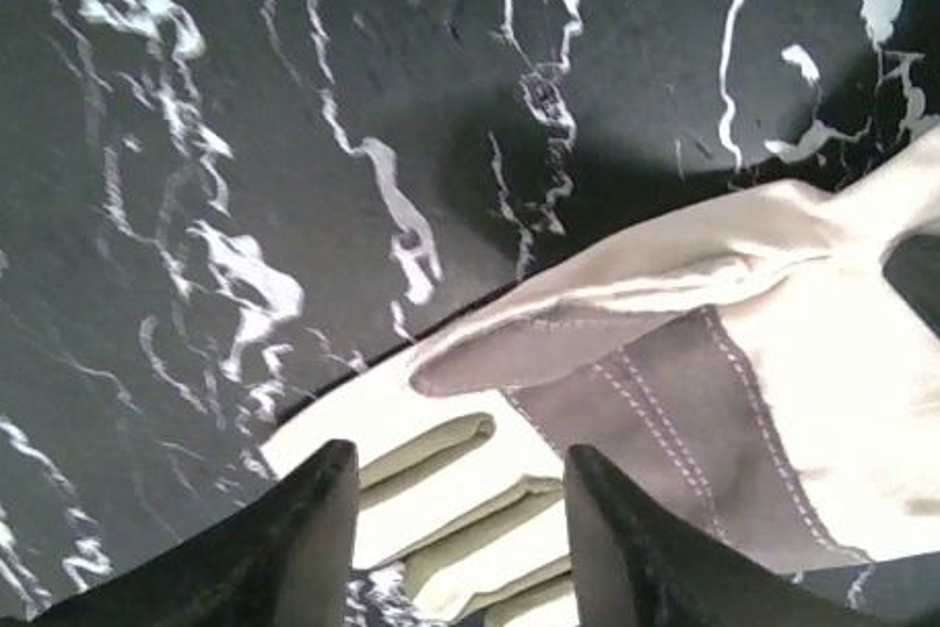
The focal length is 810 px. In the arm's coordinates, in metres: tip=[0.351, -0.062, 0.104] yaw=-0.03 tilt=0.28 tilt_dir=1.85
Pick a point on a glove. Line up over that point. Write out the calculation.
Glove: pixel (730, 345)
Spot straight below the gripper: (495, 229)
Offset right in the image ≈ 0.069 m
Offset up in the image ≈ -0.029 m
Image right, in the arm's axes = (cos(yaw), sin(yaw)) = (cos(-0.03), sin(-0.03)) = (1.000, -0.030)
Image up, in the arm's axes = (-sin(yaw), cos(yaw)) = (0.030, 1.000)
Move = offset right × image right + offset up × image up = 0.069 × (1.000, -0.030) + (-0.029) × (0.030, 1.000) = (0.068, -0.031) m
Goal = tip + move = (0.351, -0.062) + (0.068, -0.031) = (0.419, -0.093) m
Length of the move = √(0.068² + (-0.031)²) = 0.075 m
Already lined up (within 0.02 m)? 0.075 ≥ 0.02, so no
